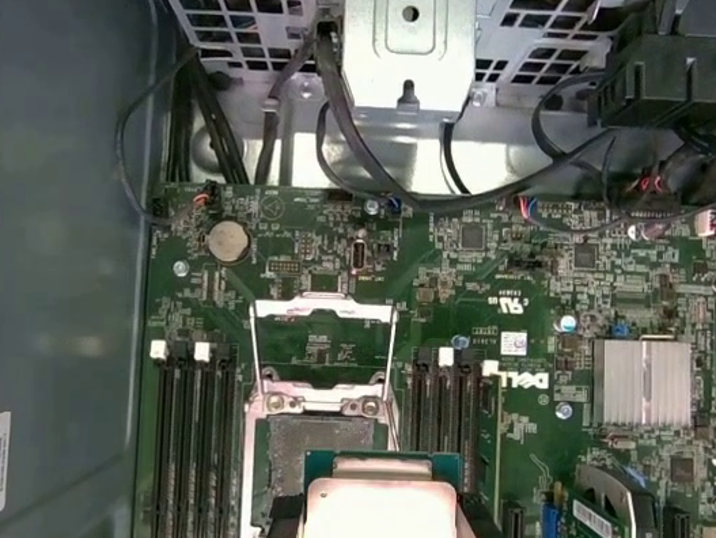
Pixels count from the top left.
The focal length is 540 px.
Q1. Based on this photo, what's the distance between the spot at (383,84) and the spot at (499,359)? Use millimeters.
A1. 146 millimeters.

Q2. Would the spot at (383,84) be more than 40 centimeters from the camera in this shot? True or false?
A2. False.

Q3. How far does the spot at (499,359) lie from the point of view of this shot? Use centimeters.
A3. 26.9 centimeters.

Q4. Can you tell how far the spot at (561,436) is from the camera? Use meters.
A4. 0.266 meters.

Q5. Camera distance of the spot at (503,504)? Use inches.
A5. 10.2 inches.

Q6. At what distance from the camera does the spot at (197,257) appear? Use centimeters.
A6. 27.0 centimeters.

